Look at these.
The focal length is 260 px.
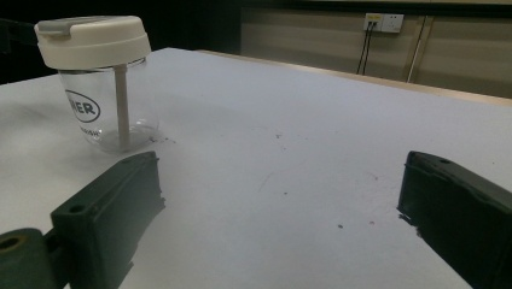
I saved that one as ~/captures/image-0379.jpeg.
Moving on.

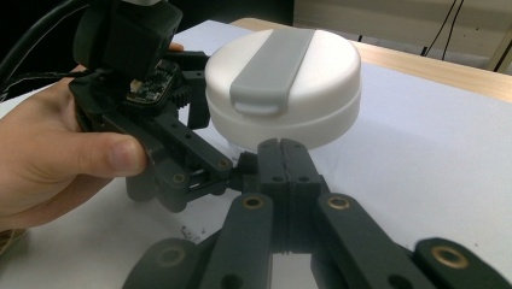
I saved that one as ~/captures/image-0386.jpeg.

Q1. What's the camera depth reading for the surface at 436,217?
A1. approx. 7.2 inches

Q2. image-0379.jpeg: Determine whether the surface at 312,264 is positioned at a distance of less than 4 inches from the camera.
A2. no

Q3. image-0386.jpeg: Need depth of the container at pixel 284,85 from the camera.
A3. approx. 4.3 inches

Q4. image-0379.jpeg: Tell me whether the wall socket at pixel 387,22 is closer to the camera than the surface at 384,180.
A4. no

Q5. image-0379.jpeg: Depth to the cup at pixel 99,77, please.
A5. approx. 8.2 inches

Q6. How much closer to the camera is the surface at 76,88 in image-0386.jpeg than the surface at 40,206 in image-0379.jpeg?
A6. 2.5 inches

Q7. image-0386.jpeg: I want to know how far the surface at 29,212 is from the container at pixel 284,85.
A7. approx. 6.2 inches

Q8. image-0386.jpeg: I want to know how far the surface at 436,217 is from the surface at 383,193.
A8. approx. 1.4 inches

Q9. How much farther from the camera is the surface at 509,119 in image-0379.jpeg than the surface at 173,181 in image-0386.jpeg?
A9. 7.4 inches

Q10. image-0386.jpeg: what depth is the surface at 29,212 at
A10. approx. 5.8 inches

